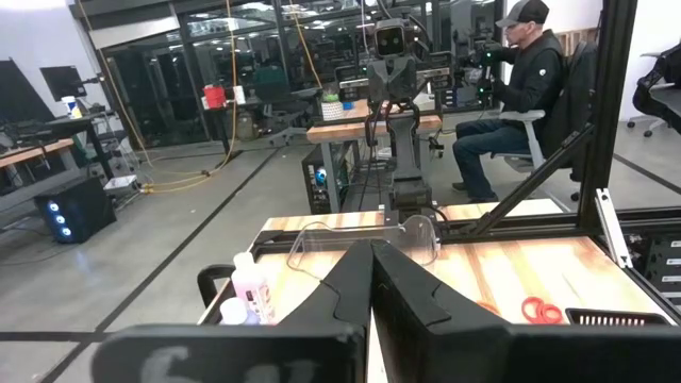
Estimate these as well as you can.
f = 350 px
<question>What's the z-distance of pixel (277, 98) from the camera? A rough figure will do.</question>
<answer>410 cm</answer>
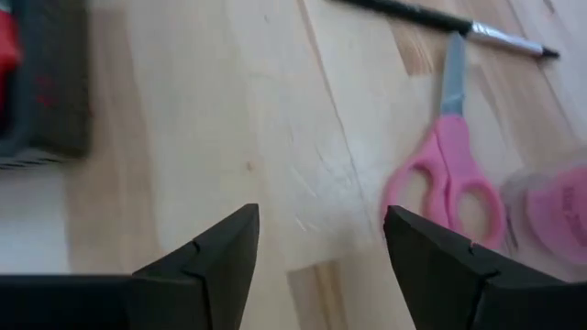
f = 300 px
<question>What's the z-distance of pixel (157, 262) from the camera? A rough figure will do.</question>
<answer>6 cm</answer>
